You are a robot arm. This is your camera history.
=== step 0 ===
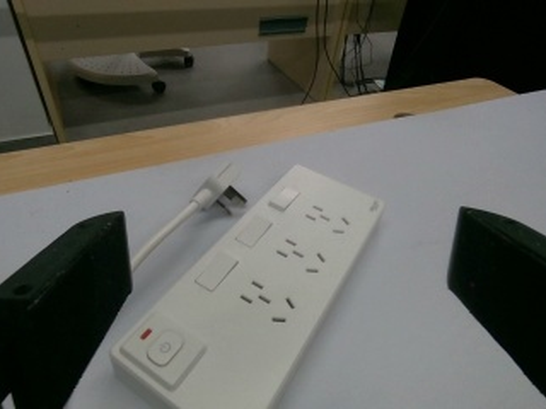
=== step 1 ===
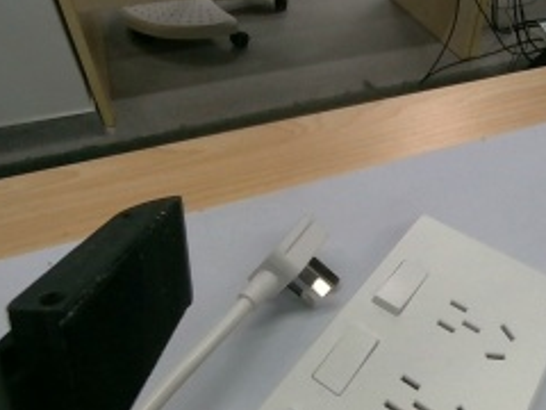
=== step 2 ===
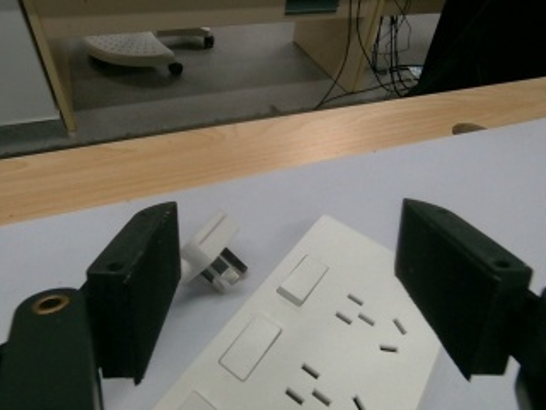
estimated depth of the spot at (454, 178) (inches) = 12
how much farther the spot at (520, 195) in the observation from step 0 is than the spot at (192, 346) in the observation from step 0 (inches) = 7
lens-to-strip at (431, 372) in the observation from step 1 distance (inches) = 8
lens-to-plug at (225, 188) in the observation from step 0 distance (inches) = 11
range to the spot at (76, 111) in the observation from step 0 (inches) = 64
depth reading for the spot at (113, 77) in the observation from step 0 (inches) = 67
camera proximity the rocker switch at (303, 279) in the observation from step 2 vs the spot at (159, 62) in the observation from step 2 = rocker switch at (303, 279) in the observation from step 2
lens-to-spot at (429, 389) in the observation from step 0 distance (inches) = 9
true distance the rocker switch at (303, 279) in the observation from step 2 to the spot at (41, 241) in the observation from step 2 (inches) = 6
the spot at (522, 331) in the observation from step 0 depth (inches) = 3
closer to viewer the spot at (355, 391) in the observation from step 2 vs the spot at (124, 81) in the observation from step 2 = spot at (355, 391) in the observation from step 2
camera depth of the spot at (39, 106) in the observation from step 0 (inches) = 50
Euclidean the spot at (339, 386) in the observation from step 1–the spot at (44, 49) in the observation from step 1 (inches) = 52
